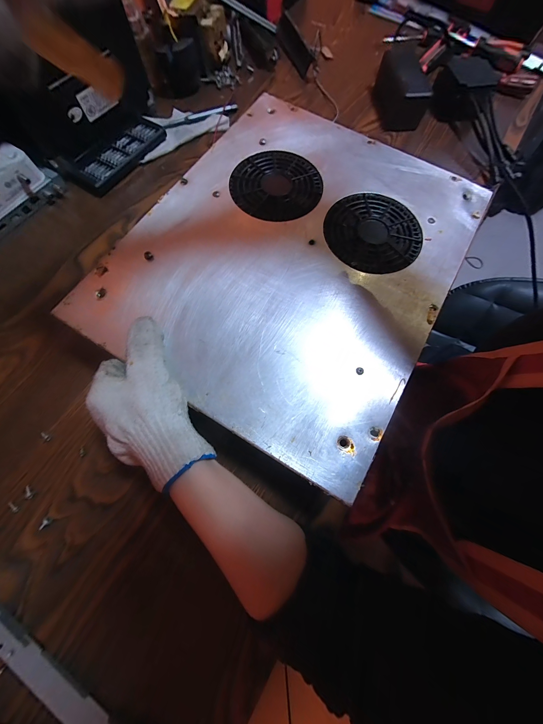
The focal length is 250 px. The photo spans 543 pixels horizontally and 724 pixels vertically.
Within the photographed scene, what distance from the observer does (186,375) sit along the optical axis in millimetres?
232

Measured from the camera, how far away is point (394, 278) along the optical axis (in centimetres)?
26.7

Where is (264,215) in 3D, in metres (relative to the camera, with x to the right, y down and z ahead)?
(-0.008, -0.171, 0.290)

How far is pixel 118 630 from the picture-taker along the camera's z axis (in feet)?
0.763

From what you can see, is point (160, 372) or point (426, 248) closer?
point (160, 372)

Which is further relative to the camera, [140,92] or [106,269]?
[140,92]

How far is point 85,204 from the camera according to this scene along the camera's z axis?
0.381m

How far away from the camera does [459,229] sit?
0.288 meters

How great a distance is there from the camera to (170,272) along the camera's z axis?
265mm

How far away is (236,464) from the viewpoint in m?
0.267

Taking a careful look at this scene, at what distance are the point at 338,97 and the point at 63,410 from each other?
0.727 metres

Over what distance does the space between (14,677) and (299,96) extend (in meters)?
0.876

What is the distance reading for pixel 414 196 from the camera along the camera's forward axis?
0.988 feet

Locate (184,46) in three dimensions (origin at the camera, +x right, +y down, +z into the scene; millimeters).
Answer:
(-140, -505, 397)

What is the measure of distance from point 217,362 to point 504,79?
29.31 inches

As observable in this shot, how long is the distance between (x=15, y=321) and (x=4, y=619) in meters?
0.305

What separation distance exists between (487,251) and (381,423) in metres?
1.486

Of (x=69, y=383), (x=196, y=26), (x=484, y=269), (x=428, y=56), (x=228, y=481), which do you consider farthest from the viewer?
(x=484, y=269)

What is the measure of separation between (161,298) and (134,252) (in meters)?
0.065

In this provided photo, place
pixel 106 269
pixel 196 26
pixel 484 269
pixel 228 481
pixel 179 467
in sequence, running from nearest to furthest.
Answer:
pixel 179 467 → pixel 228 481 → pixel 106 269 → pixel 196 26 → pixel 484 269

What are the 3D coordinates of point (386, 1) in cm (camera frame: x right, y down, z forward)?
(25.7, -80.2, 55.1)

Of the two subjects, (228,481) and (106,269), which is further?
(106,269)

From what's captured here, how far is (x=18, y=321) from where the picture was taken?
31.2 centimetres
